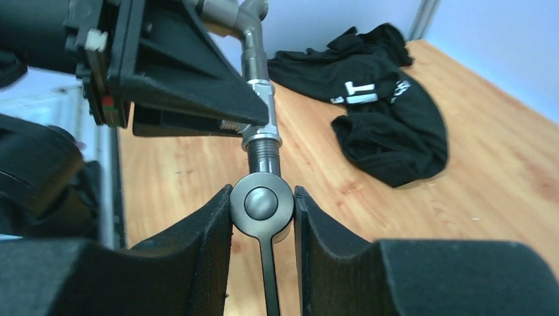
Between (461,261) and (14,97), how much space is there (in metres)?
0.672

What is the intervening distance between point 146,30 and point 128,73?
0.107 ft

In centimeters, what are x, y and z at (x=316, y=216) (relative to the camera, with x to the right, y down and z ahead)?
(1.4, 2.1, 10.1)

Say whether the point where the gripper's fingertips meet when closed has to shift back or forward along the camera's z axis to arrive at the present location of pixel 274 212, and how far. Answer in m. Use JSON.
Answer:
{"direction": "back", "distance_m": 0.019}

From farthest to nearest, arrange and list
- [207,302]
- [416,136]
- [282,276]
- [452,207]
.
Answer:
[416,136] → [452,207] → [282,276] → [207,302]

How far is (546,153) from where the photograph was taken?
443mm

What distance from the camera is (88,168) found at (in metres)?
0.387

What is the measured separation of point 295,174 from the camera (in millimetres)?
399

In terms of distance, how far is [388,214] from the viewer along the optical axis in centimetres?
35.9

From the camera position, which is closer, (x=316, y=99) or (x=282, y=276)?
(x=282, y=276)

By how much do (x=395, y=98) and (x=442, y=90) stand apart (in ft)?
0.589

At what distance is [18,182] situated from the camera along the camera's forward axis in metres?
0.218

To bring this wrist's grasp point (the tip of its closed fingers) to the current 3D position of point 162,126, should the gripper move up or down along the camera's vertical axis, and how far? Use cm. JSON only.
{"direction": "up", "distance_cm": 3.8}

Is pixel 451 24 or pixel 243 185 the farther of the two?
pixel 451 24

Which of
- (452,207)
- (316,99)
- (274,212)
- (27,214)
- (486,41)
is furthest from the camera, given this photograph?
(486,41)

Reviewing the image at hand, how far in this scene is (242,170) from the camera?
400 millimetres

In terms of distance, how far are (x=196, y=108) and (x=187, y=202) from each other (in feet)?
0.786

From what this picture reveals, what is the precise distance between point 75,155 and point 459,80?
66.3 centimetres

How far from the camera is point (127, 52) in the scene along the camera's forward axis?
12.8 centimetres

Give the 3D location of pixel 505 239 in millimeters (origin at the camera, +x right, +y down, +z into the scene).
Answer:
(279, 101, 341)

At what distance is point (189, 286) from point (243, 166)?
337 mm

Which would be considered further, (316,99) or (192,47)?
(316,99)

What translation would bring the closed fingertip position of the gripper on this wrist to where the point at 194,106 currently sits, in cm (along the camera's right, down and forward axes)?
(-3.7, -4.6, -0.1)

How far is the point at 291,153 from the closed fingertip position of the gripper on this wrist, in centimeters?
27.8

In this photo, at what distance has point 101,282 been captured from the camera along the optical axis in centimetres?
4.1

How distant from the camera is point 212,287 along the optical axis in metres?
0.096

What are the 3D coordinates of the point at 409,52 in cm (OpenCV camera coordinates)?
(28.1, -21.9, 59.6)
